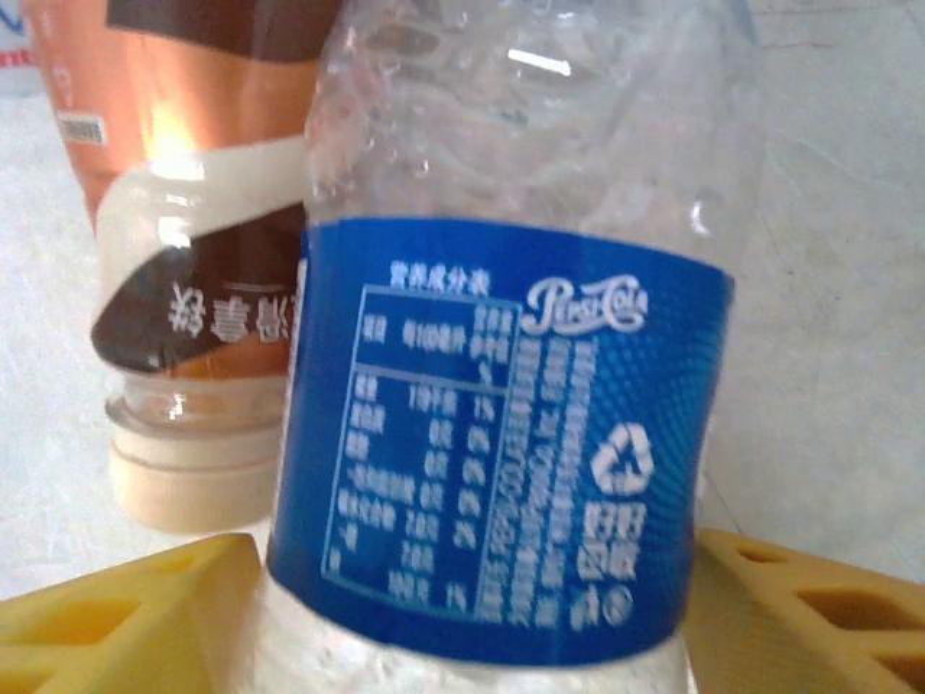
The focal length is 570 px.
Q1. How wide is the blue label at (502, 383) where the fingers would close on it (centimeters)?
A1. Best guess: 5.0cm.

Q2. What's the depth of the blue label at (502, 383) in this frame (centimeters)?
A2. Roughly 5.9cm from the viewpoint.

